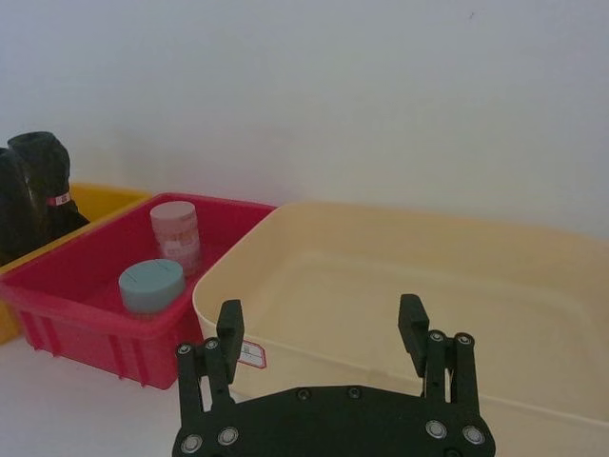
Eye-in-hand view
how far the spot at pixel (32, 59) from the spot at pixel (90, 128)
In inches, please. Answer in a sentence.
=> Taking depth into account, the spot at pixel (32, 59) and the spot at pixel (90, 128) are 4.3 in apart.
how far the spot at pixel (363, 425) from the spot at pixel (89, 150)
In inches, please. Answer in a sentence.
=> Taking depth into account, the spot at pixel (363, 425) and the spot at pixel (89, 150) are 22.4 in apart.
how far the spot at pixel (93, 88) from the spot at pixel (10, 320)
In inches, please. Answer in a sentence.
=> Taking depth into account, the spot at pixel (93, 88) and the spot at pixel (10, 320) are 12.1 in apart.
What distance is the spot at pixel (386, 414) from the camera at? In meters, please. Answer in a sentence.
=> The distance from the camera to the spot at pixel (386, 414) is 0.108 m.
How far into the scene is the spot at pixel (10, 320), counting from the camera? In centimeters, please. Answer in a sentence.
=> The distance between the lens and the spot at pixel (10, 320) is 34.7 cm.
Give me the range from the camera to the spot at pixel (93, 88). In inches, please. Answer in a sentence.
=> In camera coordinates, the spot at pixel (93, 88) has a depth of 19.3 in.
